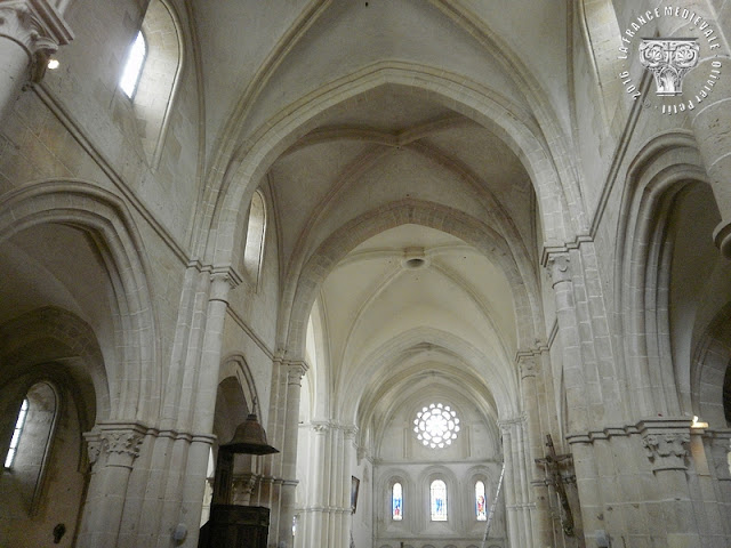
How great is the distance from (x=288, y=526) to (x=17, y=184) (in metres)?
9.80

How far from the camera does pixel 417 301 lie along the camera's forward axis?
76.3 feet

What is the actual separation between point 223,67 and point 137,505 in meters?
7.52

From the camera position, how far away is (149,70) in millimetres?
10102

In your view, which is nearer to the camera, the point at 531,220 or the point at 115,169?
the point at 115,169

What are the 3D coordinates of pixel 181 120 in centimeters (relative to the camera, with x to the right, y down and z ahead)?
(-315, -262, 1063)

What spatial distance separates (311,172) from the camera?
1529 centimetres

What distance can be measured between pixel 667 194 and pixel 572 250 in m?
2.41

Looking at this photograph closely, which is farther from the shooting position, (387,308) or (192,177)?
(387,308)

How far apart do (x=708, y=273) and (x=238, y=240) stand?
758 cm

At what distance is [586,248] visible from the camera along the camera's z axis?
9.45 metres

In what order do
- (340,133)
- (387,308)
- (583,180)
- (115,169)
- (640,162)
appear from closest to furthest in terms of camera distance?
1. (640,162)
2. (115,169)
3. (583,180)
4. (340,133)
5. (387,308)

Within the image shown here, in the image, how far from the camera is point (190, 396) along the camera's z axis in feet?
31.8

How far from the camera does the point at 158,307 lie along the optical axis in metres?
9.54

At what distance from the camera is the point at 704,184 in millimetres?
7031

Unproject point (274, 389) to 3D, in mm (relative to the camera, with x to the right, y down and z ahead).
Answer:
(-2122, 2709, 14547)

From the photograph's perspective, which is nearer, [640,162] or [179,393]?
[640,162]

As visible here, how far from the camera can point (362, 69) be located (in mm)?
12133

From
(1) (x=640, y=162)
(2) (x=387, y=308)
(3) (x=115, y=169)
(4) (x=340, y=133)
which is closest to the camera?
(1) (x=640, y=162)

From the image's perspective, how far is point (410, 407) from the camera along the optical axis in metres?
36.7

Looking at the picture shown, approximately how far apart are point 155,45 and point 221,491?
27.7 feet

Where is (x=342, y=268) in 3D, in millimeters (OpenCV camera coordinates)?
(-770, -169, 20469)

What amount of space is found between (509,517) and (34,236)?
1709 centimetres
